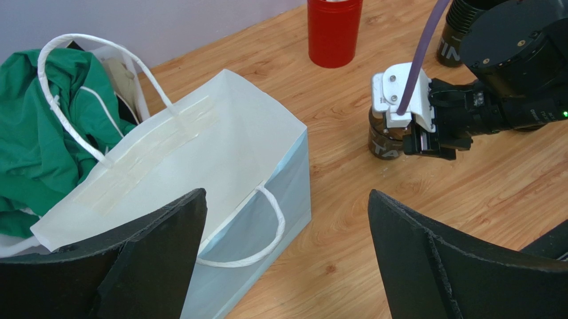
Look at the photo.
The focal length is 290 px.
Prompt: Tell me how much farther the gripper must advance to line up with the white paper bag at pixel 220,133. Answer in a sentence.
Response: The fingertips would come level with the white paper bag at pixel 220,133 after a forward move of 15.9 cm.

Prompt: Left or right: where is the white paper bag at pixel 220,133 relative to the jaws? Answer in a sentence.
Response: To bring the tool in line with the white paper bag at pixel 220,133, nudge it left.

